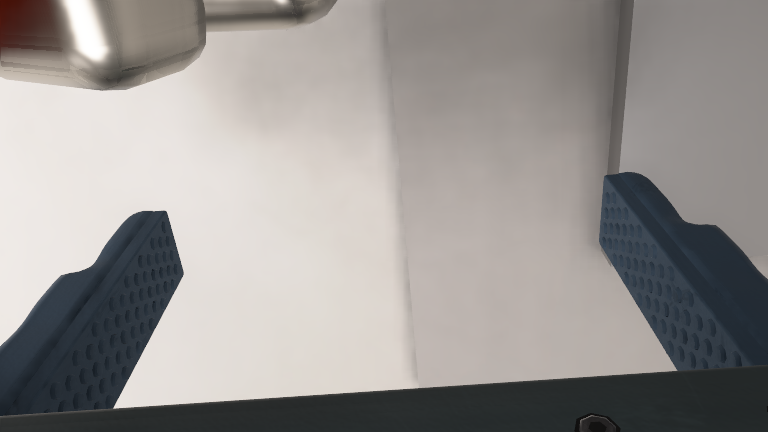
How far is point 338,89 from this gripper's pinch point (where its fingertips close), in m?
0.062

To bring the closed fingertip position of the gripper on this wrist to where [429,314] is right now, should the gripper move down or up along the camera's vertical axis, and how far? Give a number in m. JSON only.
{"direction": "down", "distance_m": 0.035}

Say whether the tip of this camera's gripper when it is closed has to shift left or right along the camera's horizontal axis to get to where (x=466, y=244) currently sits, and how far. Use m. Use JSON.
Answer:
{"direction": "right", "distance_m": 0.029}

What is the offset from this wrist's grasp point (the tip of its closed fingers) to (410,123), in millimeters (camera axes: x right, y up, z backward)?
(8, 33, -41)

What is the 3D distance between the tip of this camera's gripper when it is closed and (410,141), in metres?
0.052

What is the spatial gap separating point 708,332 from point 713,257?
0.019 metres

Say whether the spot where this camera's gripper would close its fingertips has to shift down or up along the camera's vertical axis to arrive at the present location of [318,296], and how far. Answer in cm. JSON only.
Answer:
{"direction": "down", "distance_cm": 2.9}

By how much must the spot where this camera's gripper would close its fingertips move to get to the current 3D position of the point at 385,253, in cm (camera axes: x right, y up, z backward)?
(0.0, -1.1, -7.0)

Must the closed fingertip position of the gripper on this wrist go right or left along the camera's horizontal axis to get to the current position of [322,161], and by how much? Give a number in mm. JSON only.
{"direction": "left", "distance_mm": 22}

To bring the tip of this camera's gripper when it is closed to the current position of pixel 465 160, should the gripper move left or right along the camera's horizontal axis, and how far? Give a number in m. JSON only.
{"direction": "right", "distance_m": 0.027}

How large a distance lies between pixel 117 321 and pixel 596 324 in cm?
17.9

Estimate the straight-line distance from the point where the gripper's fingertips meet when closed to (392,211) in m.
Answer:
0.062

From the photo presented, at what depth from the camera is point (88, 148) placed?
0.705ft

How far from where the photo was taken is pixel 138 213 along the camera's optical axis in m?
0.159

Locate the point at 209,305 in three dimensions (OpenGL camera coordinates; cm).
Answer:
(-6.8, -3.5, -24.5)

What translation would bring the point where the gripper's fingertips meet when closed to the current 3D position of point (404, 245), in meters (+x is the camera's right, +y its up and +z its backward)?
(0.007, -0.008, -0.068)

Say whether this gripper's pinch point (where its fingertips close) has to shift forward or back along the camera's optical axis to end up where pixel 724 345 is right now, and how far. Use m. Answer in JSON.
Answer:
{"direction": "back", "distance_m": 0.063}

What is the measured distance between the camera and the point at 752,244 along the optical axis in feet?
0.697

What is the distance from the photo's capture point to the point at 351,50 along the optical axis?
0.199 meters

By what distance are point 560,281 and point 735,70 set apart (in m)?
0.091
